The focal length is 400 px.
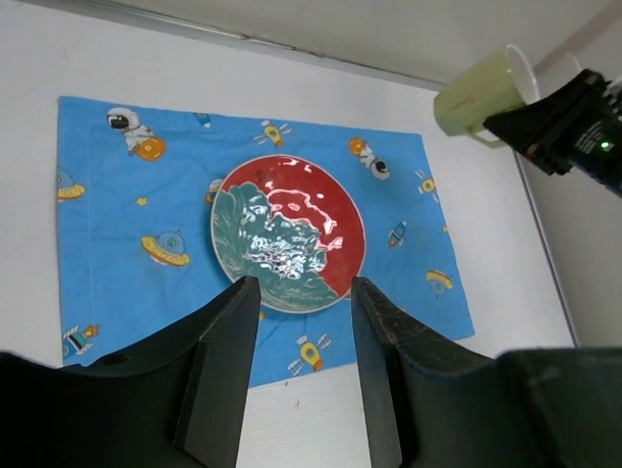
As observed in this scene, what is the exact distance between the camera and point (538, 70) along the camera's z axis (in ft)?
2.752

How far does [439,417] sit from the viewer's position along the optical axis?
52mm

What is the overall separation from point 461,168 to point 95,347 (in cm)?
65.1

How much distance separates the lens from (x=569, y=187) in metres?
0.784

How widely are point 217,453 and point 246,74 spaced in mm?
594

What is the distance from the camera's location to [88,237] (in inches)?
17.14

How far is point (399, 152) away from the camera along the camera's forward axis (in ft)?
2.245

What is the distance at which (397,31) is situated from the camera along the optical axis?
0.682 m

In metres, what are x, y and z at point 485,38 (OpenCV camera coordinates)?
(0.323, -0.363, 0.732)

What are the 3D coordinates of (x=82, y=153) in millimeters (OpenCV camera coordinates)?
(-263, -93, 462)

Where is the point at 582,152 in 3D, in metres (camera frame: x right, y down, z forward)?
(0.265, -0.080, 0.381)

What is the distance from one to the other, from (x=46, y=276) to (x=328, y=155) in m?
0.398

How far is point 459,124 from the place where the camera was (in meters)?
0.503

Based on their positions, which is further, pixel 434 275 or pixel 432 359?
pixel 434 275

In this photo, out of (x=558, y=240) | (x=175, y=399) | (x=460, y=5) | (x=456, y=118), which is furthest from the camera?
(x=558, y=240)

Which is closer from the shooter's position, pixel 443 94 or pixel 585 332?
pixel 443 94

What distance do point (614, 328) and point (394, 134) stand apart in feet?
1.762

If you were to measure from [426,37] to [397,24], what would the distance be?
6.9 centimetres

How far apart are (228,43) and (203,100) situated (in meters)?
0.121

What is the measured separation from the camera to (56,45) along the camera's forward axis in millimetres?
494

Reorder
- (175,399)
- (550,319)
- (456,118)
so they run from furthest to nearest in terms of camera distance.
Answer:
(550,319)
(456,118)
(175,399)

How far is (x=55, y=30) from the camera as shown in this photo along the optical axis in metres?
0.500

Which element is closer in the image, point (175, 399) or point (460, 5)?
point (175, 399)
